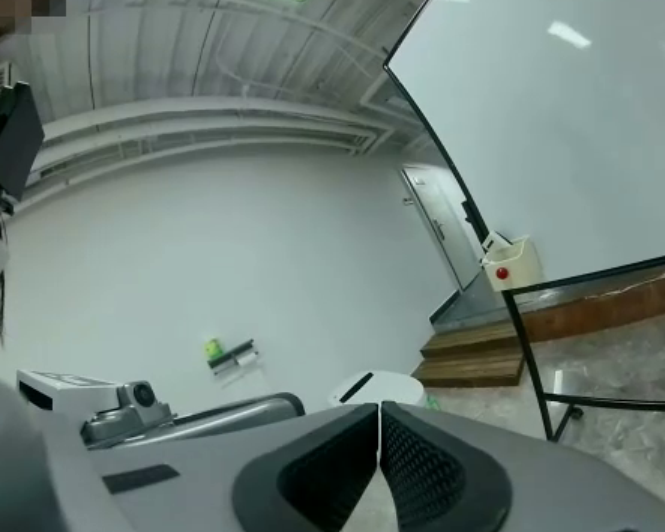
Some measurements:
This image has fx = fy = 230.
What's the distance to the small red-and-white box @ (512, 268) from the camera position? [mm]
446 millimeters

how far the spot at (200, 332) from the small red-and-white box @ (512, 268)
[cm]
153.3 centimeters

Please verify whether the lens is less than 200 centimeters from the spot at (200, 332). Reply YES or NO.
YES

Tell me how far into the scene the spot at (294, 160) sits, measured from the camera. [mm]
2159 millimeters

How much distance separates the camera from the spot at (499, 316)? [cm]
161.4 centimeters

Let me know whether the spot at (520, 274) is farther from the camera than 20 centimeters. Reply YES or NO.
YES

